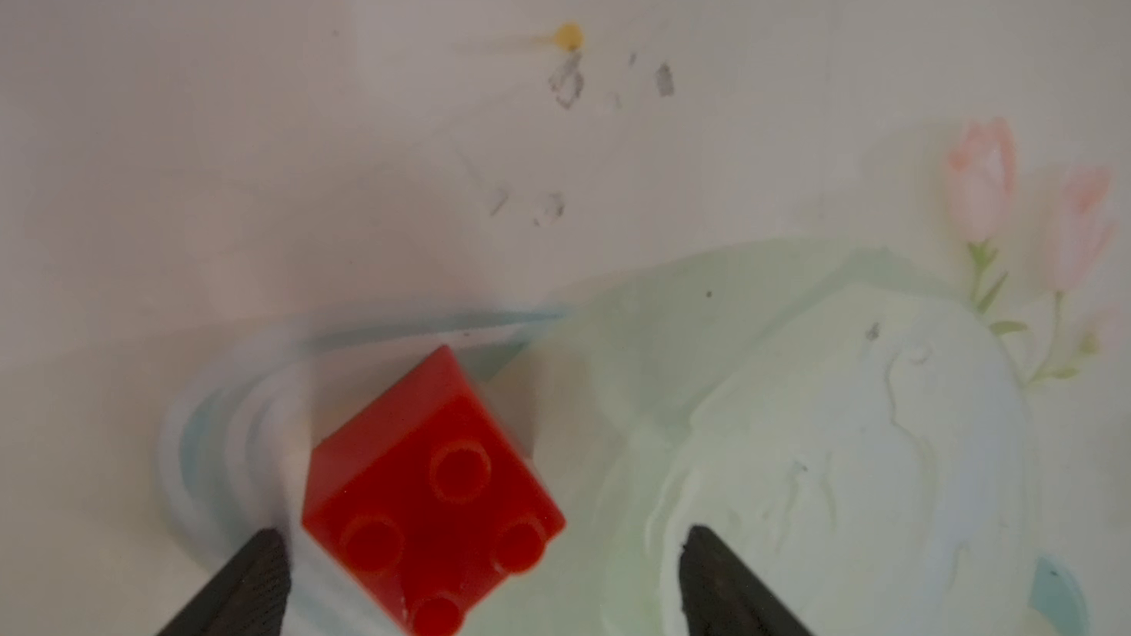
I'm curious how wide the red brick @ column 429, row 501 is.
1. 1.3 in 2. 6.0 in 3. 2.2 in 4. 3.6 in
1
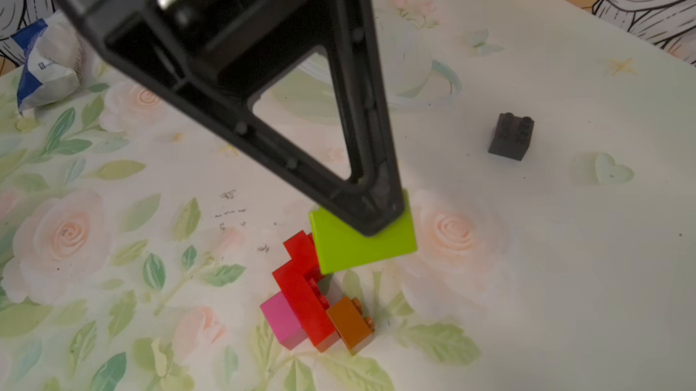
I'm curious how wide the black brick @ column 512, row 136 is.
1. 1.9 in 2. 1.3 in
2
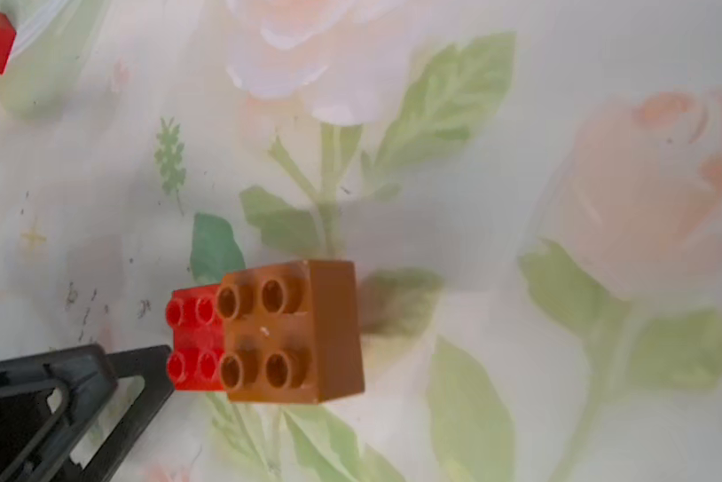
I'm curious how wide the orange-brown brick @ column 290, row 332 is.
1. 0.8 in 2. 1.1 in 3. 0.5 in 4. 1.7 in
4
